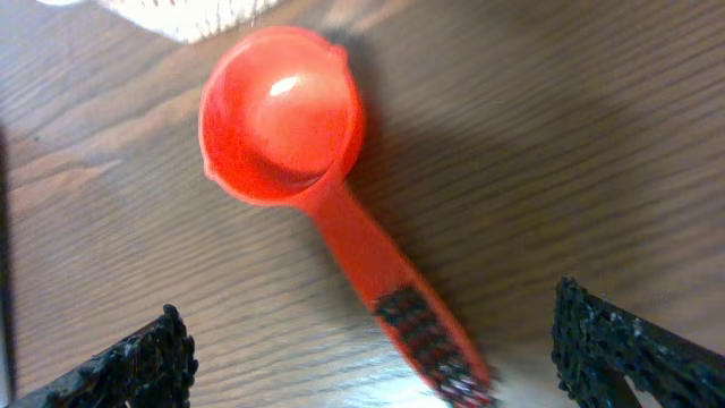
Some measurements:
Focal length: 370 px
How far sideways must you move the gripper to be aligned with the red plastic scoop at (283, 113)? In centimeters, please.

left by 3.4 cm

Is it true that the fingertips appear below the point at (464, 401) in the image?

no

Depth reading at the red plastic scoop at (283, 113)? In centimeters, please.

16.5 cm

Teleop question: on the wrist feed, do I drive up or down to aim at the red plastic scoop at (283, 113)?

up

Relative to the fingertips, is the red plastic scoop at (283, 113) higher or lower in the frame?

higher

